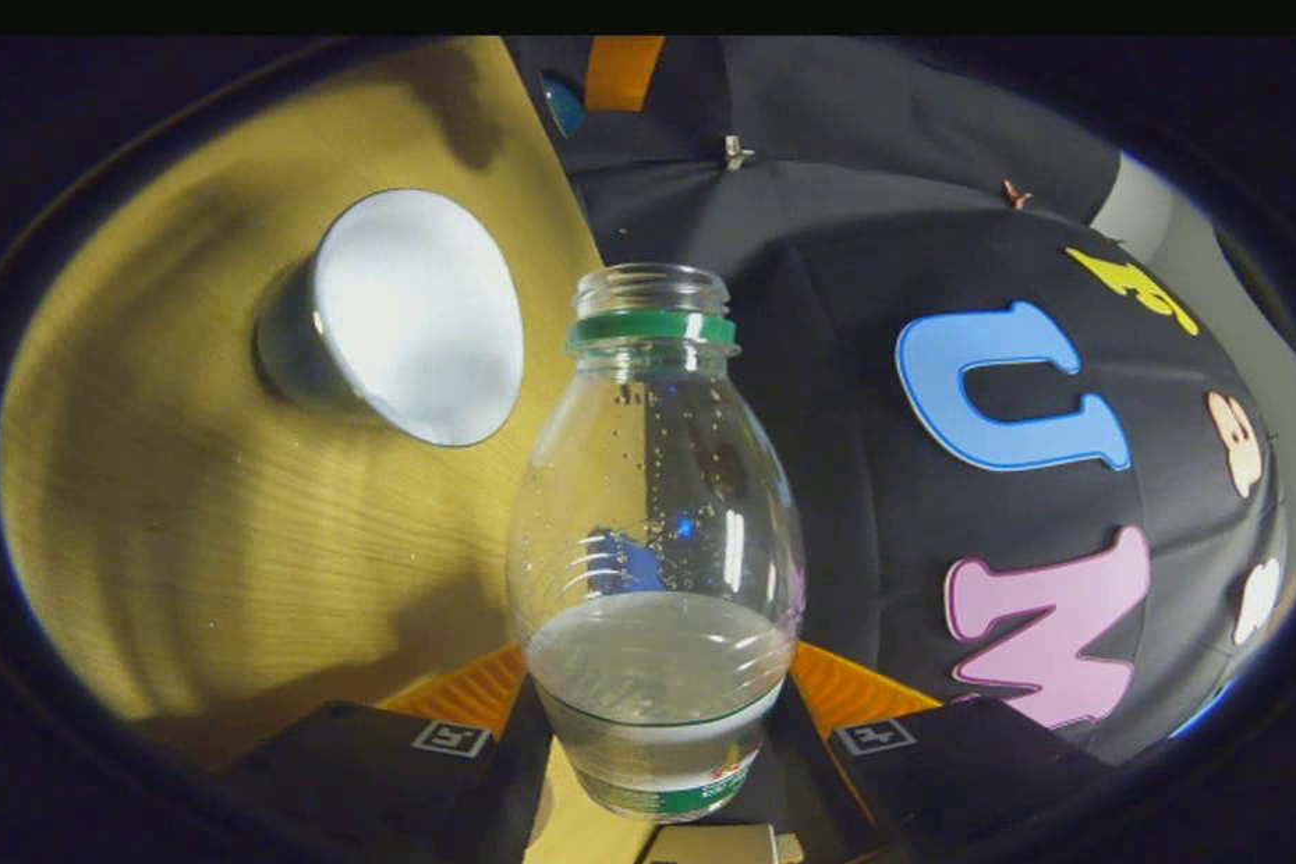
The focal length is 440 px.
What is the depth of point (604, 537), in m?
0.075
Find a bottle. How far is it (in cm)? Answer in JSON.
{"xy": [655, 519], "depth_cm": 7.4}
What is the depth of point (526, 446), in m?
0.204
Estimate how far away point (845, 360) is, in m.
0.457
